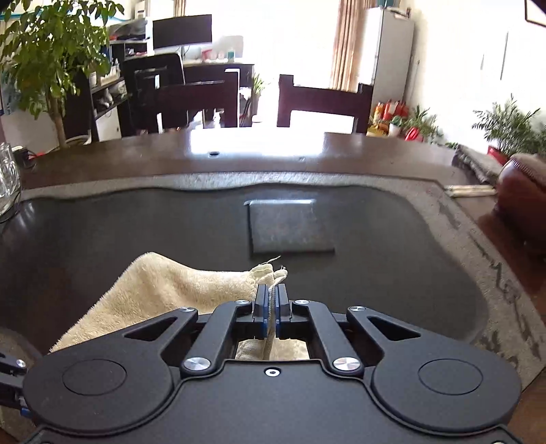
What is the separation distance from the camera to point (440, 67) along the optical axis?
206.1 cm

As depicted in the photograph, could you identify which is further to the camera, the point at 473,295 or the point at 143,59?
the point at 143,59

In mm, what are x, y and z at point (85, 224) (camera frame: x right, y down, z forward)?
(-250, -3, 273)

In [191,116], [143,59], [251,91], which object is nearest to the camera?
[143,59]

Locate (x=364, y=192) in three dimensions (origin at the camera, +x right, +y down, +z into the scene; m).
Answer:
(0.140, -0.052, 0.367)

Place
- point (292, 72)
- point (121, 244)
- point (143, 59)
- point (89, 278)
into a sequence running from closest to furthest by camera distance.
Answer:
1. point (89, 278)
2. point (121, 244)
3. point (143, 59)
4. point (292, 72)

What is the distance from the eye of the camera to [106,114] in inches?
57.72

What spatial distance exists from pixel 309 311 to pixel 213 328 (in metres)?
0.036

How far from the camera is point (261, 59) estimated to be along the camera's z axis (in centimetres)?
286.8

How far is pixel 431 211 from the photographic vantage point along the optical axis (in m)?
0.340

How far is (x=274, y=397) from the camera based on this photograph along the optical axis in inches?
1.78

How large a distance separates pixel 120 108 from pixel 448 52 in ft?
11.234

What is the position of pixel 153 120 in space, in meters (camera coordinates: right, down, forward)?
(-0.496, -0.441, 0.913)

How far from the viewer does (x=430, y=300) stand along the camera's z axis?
0.709 feet

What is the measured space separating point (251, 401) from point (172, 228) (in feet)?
0.866

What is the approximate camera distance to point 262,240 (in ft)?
0.893

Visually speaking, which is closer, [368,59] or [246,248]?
[246,248]

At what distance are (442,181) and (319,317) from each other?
496mm

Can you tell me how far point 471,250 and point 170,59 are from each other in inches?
67.59

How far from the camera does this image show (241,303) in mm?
97

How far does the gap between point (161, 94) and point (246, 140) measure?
0.639 m

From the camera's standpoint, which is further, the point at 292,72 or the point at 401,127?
the point at 292,72

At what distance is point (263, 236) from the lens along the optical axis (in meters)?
0.278
